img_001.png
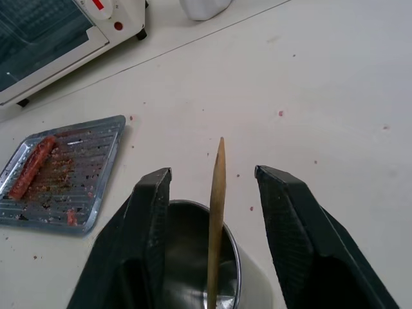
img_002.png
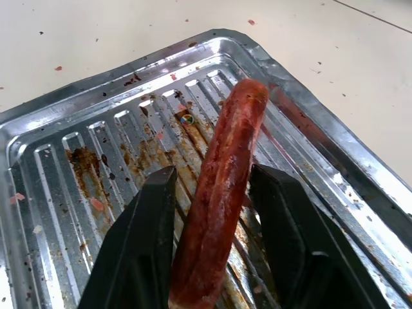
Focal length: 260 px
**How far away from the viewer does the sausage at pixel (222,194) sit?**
8.4 centimetres

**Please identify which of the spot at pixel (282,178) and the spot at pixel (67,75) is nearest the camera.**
the spot at pixel (282,178)

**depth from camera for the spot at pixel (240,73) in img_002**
13.7 centimetres

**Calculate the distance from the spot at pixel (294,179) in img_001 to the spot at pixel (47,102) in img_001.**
52.4 centimetres

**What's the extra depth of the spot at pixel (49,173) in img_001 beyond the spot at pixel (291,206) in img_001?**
25.7 centimetres

